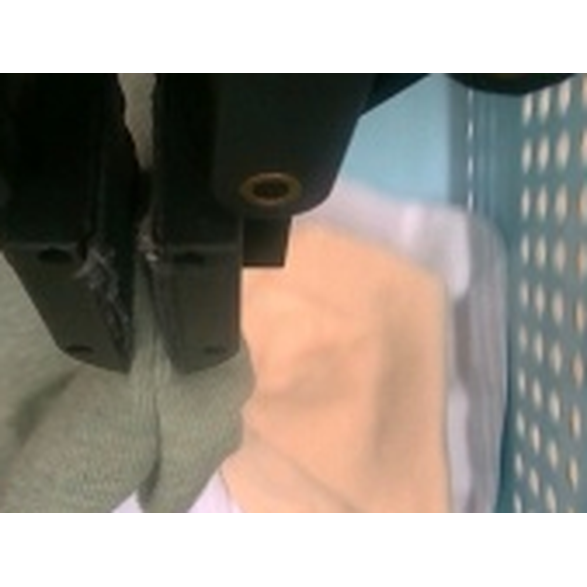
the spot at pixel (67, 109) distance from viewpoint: 79 millimetres
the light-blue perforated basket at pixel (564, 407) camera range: 224 millimetres
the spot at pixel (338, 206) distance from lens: 268 millimetres
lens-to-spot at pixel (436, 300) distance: 254 millimetres
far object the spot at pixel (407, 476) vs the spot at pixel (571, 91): the spot at pixel (407, 476)
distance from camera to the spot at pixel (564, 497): 225 millimetres
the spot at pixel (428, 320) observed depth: 254 millimetres
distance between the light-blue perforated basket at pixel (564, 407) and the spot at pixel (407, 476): 56 millimetres
